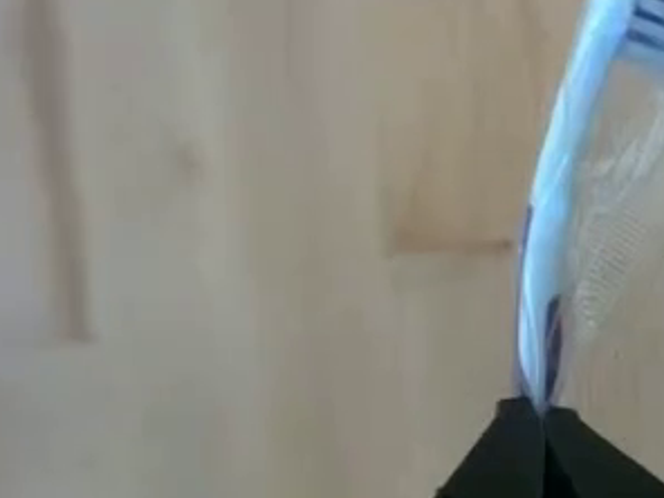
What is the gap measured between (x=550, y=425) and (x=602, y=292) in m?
0.09

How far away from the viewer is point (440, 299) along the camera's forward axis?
0.19 m

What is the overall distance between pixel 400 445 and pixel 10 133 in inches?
5.68

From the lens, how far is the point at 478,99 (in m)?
0.19

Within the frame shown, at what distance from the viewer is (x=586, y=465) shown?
7.8 centimetres

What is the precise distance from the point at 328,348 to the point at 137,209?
67mm

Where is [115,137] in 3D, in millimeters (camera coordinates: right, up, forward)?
(-59, 30, 221)

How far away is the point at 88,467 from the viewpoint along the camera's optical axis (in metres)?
0.22

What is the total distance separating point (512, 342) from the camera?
18.0 cm

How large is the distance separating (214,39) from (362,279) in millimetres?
78

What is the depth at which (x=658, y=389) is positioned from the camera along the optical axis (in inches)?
6.59

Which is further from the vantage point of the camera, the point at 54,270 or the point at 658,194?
the point at 54,270

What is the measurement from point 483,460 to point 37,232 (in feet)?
0.59

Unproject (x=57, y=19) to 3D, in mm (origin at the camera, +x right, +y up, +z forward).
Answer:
(-76, 65, 230)

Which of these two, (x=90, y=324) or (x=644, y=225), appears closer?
(x=644, y=225)

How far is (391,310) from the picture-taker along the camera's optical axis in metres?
0.19

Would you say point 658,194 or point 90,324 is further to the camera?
point 90,324

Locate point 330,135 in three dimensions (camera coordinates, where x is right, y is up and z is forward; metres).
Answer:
(0.001, 0.030, 0.200)

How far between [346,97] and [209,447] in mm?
103

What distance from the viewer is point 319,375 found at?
0.20 m

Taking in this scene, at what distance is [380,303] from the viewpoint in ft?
0.63
